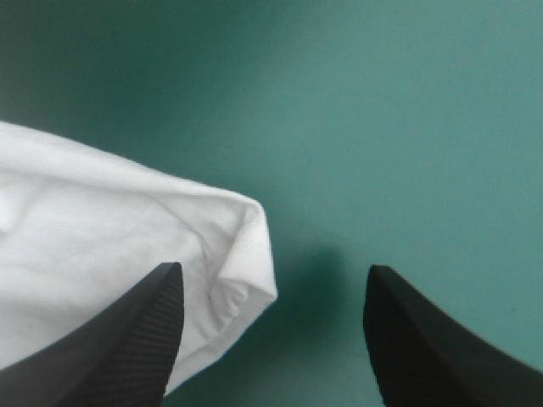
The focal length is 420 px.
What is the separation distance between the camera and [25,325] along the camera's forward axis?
0.433 ft

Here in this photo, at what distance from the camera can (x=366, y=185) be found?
0.495 feet

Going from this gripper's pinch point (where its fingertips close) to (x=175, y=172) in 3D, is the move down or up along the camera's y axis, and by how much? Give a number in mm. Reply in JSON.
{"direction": "up", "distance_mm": 36}

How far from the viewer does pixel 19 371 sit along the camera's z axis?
2.65 inches

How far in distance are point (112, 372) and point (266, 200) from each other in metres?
0.084

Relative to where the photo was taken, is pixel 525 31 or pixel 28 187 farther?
pixel 525 31

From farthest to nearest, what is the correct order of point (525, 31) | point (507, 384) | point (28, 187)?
point (525, 31), point (28, 187), point (507, 384)

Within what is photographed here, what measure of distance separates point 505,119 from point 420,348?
10.9 cm

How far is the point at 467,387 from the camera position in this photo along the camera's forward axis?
2.57 inches

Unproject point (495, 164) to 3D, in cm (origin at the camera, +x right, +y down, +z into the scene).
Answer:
(8.3, -0.7, 15.6)

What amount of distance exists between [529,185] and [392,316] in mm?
93

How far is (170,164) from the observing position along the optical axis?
0.145 metres

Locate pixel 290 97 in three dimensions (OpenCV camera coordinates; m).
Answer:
(0.007, -0.031, 0.151)

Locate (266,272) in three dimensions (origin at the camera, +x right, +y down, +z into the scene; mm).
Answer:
(-1, 29, 138)

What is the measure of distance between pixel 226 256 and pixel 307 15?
0.091 metres

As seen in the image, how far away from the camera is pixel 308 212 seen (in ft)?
0.486

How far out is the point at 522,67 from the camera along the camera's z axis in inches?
6.28

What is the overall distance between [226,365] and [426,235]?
0.273ft

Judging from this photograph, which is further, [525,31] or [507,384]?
[525,31]

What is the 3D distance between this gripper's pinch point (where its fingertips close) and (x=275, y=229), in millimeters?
29

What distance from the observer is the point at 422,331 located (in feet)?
0.278

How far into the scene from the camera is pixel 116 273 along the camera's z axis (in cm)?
13.4

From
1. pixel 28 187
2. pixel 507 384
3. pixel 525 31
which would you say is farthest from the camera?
pixel 525 31

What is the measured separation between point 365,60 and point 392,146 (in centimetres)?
3.3

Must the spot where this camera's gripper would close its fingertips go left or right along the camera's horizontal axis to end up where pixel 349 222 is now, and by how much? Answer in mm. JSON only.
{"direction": "right", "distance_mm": 26}

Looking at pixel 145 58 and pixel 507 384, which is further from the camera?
pixel 145 58

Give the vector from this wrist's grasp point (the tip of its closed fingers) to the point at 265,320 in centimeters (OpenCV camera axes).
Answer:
(-0.3, 1.5, 2.2)
